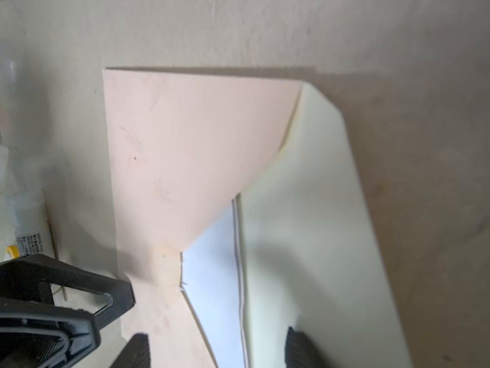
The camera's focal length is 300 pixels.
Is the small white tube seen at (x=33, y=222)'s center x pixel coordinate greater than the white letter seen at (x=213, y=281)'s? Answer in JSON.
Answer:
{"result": "no"}
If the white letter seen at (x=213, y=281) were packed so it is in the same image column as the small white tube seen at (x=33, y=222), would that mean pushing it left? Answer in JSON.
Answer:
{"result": "yes"}
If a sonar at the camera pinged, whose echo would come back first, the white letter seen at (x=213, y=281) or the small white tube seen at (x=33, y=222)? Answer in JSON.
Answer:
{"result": "the white letter"}
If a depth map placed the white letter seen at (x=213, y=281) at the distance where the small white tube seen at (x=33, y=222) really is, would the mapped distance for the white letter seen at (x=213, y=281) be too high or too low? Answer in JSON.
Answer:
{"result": "too high"}
